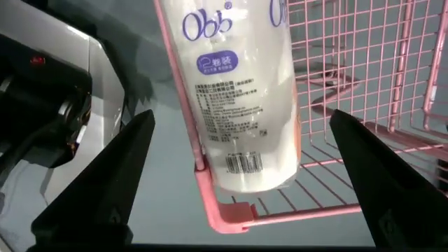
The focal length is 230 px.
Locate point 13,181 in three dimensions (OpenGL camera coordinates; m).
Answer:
(-0.817, -0.221, -0.923)

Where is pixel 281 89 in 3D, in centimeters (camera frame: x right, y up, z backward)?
(4.3, 2.5, -16.3)

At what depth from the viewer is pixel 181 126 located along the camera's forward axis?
0.948 m

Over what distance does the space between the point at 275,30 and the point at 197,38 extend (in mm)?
50

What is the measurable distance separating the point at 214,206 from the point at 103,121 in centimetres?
57.3

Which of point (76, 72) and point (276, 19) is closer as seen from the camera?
point (276, 19)

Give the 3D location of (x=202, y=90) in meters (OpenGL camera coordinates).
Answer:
(-0.013, 0.023, -0.157)

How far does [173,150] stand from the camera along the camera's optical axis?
0.984 metres

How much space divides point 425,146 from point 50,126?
888mm

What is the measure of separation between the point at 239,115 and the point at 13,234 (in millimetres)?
1392

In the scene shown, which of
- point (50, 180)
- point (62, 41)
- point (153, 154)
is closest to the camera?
point (62, 41)

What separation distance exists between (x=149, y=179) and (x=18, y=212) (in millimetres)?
559

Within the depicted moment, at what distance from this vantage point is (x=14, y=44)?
0.568 m

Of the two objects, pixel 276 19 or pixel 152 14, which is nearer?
pixel 276 19

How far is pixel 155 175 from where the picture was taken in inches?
40.36

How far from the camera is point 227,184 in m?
0.185

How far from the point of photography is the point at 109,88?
0.645 m

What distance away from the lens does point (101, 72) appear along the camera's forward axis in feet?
2.042

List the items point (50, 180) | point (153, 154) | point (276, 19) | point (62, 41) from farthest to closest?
point (153, 154)
point (50, 180)
point (62, 41)
point (276, 19)

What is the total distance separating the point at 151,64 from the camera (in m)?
0.853

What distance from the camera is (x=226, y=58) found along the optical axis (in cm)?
14.3

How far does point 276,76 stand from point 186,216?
3.635 feet

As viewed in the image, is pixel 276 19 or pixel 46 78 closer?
pixel 276 19
